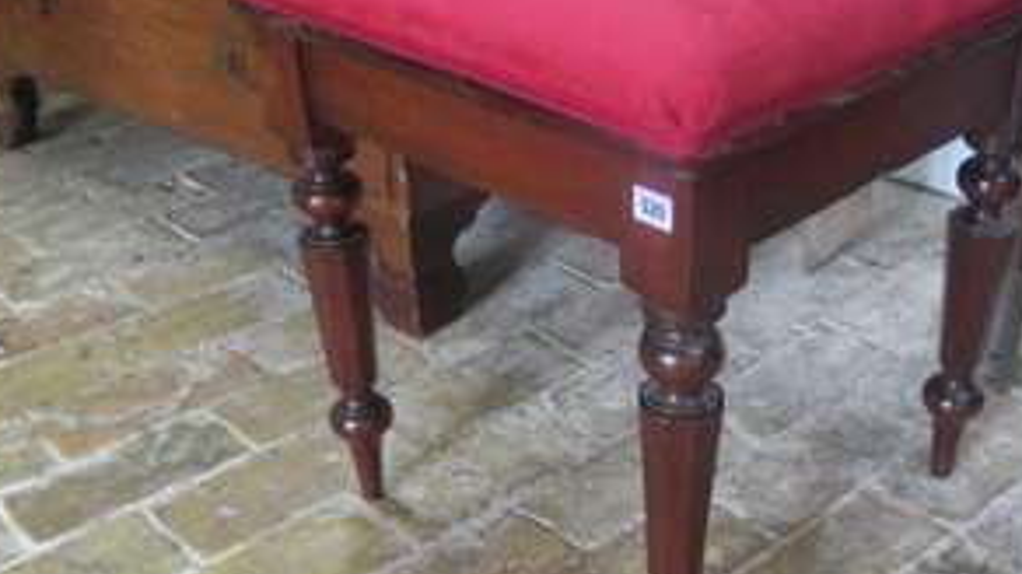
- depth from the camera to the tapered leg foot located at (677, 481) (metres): 1.46
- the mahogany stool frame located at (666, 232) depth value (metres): 1.35
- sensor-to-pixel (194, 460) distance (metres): 1.84
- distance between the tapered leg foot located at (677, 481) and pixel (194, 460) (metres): 0.58
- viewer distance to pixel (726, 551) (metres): 1.74
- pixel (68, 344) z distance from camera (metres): 2.03
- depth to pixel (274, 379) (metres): 1.97
